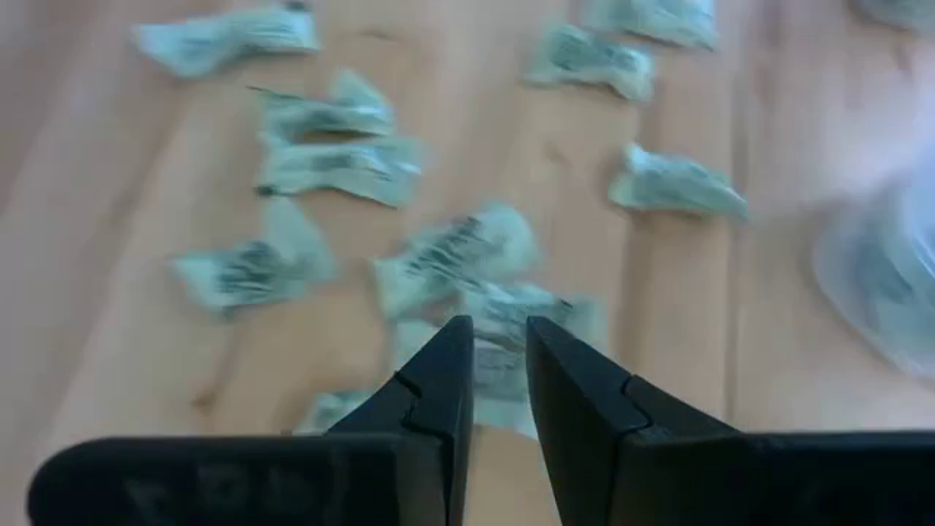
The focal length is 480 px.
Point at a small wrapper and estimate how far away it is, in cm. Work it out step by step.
Location: (465, 253)
Opposite edges: (375, 284), (531, 230)
Apparent span = √((531 − 375)² + (284 − 230)²) = 165 px
Actual span ≈ 5.9 cm
Depth = focal length × actual span ÷ apparent span = 480 × 5.9 ÷ 165 = 17.2 cm
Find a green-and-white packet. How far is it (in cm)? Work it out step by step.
Location: (265, 272)
Opposite edges: (196, 302), (317, 229)
Apparent span = √((317 − 196)² + (302 − 229)²) = 141 px
Actual span ≈ 4.7 cm
Depth = focal length × actual span ÷ apparent span = 480 × 4.7 ÷ 141 = 16.0 cm
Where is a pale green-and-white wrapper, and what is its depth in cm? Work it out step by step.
Location: (579, 57)
Opposite edges: (535, 51), (653, 71)
Apparent span = √((653 − 535)² + (71 − 51)²) = 120 px
Actual span ≈ 5.0 cm
Depth = focal length × actual span ÷ apparent span = 480 × 5.0 ÷ 120 = 20.0 cm
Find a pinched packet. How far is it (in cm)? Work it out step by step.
Location: (371, 168)
Opposite edges: (267, 159), (420, 174)
Apparent span = √((420 − 267)² + (174 − 159)²) = 154 px
Actual span ≈ 5.3 cm
Depth = focal length × actual span ÷ apparent span = 480 × 5.3 ÷ 154 = 16.5 cm
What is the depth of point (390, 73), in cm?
19.3
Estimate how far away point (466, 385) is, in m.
0.075
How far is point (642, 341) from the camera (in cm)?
17.5
